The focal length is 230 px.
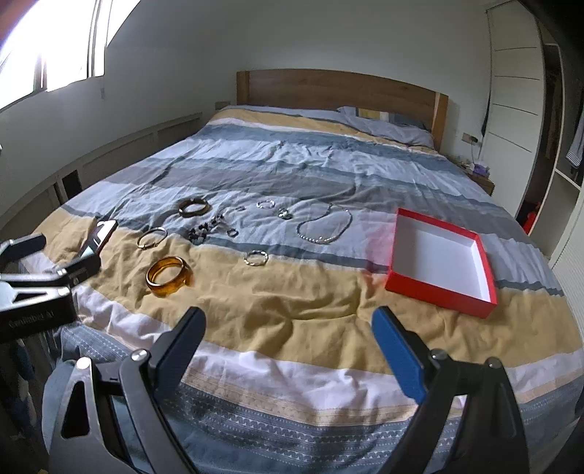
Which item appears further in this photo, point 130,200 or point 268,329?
point 130,200

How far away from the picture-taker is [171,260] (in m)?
0.34

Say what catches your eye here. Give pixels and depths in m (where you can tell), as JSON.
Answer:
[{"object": "amber bangle", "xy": [169, 275]}, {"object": "empty red box", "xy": [440, 257], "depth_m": 0.368}, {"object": "dark bead bracelet", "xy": [205, 228]}, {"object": "silver ring bangle", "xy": [255, 257]}, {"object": "pearl necklace", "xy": [324, 226]}, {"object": "wardrobe", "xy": [518, 109]}]

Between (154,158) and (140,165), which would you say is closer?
(140,165)

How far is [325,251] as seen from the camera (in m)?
0.38

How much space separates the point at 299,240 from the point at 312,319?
0.533 ft

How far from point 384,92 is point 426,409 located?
201.3 cm

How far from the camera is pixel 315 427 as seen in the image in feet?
0.53

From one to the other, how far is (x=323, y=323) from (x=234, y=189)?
0.42 metres

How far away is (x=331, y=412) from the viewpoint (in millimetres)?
175

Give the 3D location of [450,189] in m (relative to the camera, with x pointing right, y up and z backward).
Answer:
(0.616, 0.215, -0.674)

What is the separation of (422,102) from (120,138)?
234.4cm

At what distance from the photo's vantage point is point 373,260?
0.36m

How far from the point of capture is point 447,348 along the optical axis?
21.9 centimetres

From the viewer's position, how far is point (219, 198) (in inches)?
20.47

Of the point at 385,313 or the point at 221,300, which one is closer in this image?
the point at 385,313

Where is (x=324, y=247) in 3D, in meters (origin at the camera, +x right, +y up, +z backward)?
(0.061, -0.004, -0.385)

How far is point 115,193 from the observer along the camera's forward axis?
549 mm
